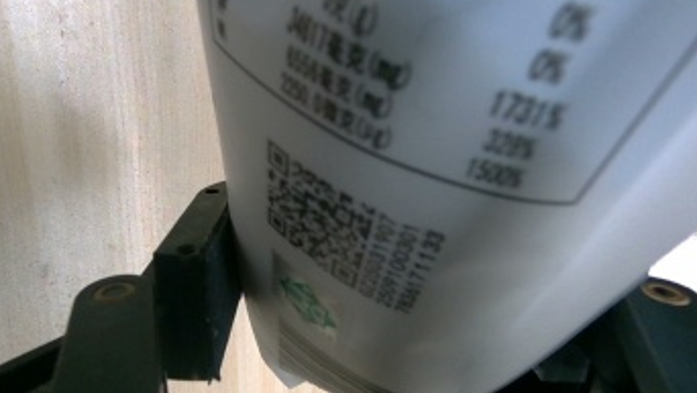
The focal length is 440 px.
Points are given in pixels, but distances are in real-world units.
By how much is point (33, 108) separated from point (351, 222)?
4.91 inches

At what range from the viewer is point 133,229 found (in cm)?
16.4

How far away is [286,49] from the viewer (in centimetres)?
4.7

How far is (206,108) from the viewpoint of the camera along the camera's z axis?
0.18 m

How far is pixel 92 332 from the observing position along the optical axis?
59mm

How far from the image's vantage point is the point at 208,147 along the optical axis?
0.619ft

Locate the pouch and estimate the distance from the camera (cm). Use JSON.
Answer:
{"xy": [459, 143], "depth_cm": 4.5}

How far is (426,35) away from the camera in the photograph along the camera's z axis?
40 mm

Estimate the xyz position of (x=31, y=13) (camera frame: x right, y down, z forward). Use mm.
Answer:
(-95, -55, 125)

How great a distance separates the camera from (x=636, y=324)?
65mm

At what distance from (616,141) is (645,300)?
3.9cm

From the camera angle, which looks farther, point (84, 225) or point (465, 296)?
point (84, 225)

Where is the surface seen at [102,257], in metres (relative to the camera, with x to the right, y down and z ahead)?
(-0.089, 0.022, 0.155)

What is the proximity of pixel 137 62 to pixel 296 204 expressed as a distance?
0.13 m

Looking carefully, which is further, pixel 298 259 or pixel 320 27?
pixel 298 259

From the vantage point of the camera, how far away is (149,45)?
15.8 cm

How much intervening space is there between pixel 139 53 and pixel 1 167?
6.0cm

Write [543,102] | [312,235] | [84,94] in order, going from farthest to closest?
1. [84,94]
2. [312,235]
3. [543,102]
